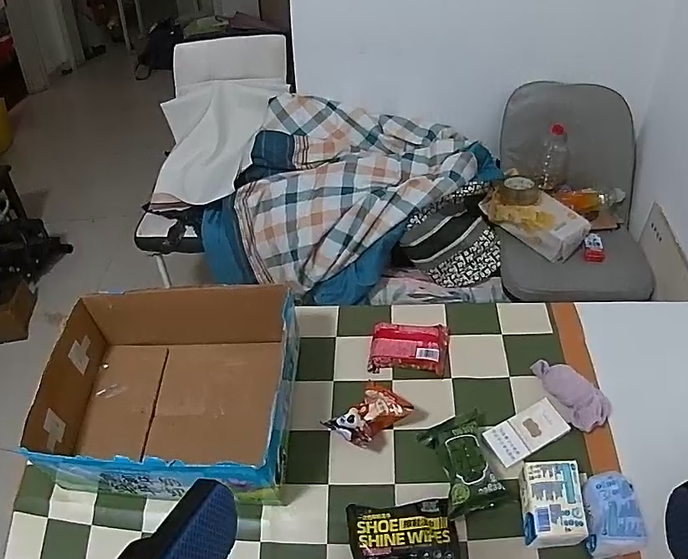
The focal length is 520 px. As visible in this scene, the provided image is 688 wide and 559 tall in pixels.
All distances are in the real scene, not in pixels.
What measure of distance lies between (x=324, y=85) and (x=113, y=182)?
1621 mm

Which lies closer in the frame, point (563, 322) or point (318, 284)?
point (563, 322)

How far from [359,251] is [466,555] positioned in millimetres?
818

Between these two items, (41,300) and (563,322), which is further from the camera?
(41,300)

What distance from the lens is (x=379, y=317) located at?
0.737m

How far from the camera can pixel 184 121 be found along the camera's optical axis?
59.01 inches

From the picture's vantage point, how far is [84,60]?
4.235m

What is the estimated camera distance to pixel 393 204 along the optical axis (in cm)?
118.5

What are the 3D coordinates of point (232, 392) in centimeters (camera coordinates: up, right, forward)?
(-14.3, -15.0, 65.9)

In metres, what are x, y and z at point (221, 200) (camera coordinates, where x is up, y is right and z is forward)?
(0.209, -0.327, 1.324)

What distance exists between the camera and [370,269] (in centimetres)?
122.5

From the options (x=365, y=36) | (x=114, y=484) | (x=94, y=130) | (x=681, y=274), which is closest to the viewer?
(x=114, y=484)

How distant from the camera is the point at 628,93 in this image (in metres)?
1.163

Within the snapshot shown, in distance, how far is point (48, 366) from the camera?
59.5 cm

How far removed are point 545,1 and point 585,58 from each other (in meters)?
0.189

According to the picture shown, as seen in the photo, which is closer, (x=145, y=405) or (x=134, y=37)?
(x=145, y=405)

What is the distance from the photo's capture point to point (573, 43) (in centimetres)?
111.5

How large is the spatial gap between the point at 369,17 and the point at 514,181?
0.559 meters

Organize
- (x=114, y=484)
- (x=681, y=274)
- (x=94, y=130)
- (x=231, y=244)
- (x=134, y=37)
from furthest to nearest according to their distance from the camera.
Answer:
(x=134, y=37)
(x=94, y=130)
(x=231, y=244)
(x=681, y=274)
(x=114, y=484)

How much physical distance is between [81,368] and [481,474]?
555 millimetres

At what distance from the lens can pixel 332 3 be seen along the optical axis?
1.154 metres

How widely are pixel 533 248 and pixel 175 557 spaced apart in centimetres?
123.4

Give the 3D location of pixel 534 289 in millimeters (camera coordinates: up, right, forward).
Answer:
(-18, 439, 1139)
